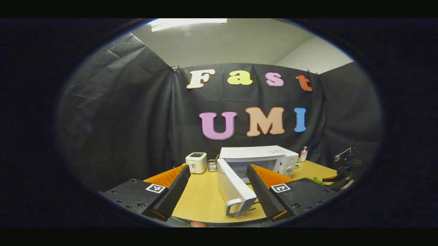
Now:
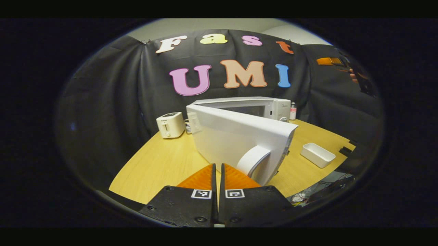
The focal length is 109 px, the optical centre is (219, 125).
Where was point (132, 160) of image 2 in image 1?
hidden
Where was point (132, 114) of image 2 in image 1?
[161, 146]
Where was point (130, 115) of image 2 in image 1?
[159, 147]
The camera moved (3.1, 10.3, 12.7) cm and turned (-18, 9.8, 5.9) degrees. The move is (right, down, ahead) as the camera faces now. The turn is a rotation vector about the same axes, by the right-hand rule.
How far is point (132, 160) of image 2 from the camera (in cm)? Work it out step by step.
In image 1: hidden, so can't triangulate
Depth by eye ≈ 36.4 cm
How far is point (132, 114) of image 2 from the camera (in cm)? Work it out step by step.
In image 1: (161, 146)
Lens distortion: too large to triangulate
Depth by eye ≈ 60.9 cm
